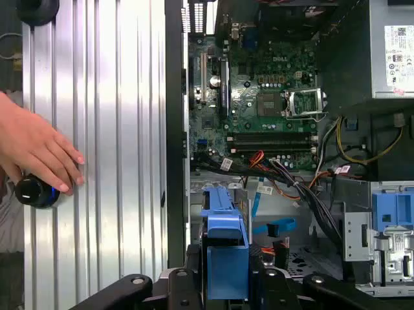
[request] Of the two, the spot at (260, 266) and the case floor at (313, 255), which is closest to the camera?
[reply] The spot at (260, 266).
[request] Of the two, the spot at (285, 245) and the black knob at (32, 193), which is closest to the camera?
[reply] The spot at (285, 245).
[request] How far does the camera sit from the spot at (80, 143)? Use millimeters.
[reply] 472 mm.
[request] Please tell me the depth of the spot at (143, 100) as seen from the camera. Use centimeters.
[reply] 47.7 cm.
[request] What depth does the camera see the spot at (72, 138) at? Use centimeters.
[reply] 47.2 cm.
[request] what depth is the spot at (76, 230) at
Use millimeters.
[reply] 470 mm.
